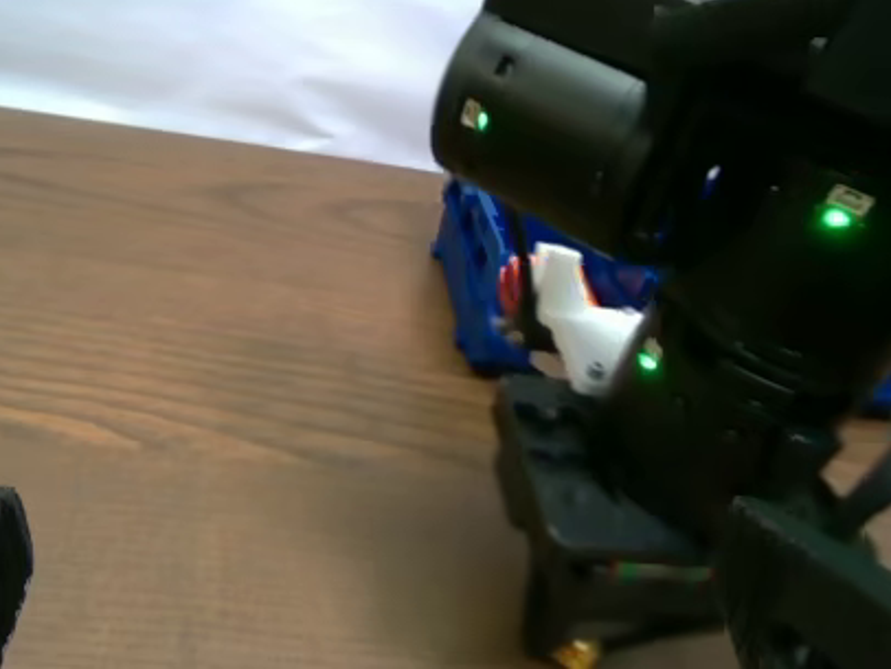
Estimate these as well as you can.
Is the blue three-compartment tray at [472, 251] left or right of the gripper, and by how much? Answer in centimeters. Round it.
5 cm to the right
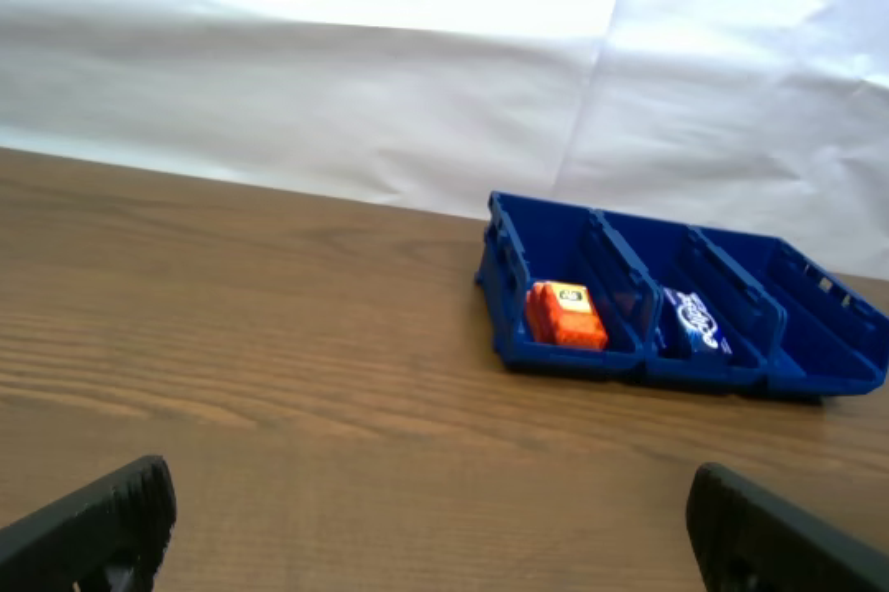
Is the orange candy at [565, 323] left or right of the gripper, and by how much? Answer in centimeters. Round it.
9 cm to the right
